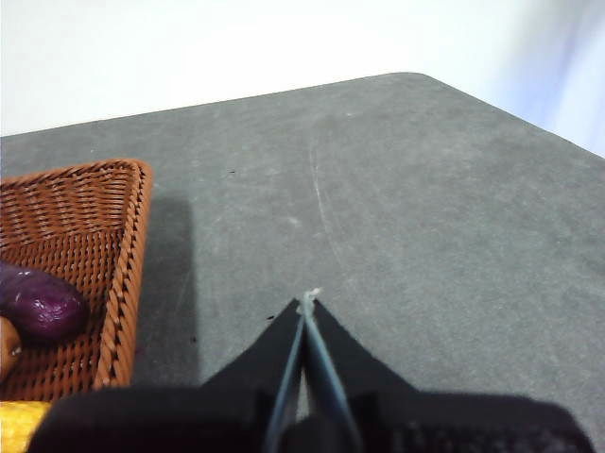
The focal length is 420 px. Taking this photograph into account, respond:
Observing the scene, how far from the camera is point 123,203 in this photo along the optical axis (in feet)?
1.247

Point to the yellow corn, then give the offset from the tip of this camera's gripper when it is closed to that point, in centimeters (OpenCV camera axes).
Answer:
[22,413], offset (-13.5, 6.3, 6.5)

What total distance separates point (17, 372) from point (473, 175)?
1.354ft

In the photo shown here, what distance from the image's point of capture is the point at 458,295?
0.297 meters

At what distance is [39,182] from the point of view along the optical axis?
362mm

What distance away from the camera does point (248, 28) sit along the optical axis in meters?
0.668

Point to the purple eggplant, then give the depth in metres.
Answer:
(37, 305), 0.253 metres

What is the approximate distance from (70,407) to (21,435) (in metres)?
0.182

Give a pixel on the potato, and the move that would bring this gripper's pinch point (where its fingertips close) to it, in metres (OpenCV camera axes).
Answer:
[7,346], offset (-0.165, 0.041, 0.098)

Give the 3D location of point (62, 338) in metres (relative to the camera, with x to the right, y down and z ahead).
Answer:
(-0.157, 0.072, 0.272)

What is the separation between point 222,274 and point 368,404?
286 mm

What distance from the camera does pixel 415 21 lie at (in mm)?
732

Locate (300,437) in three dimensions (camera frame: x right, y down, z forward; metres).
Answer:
(-0.002, 0.033, 0.067)

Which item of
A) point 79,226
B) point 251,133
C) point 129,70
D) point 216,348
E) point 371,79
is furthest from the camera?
point 371,79

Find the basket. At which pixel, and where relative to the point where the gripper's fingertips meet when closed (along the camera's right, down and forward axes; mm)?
[85,245], offset (-192, -8, 232)

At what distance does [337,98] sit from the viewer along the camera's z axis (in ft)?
2.234

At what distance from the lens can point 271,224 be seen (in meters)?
0.391

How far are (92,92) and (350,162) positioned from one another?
43.6cm

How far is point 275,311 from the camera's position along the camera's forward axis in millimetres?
298

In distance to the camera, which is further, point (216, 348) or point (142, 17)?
point (142, 17)

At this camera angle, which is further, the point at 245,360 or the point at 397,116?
the point at 397,116
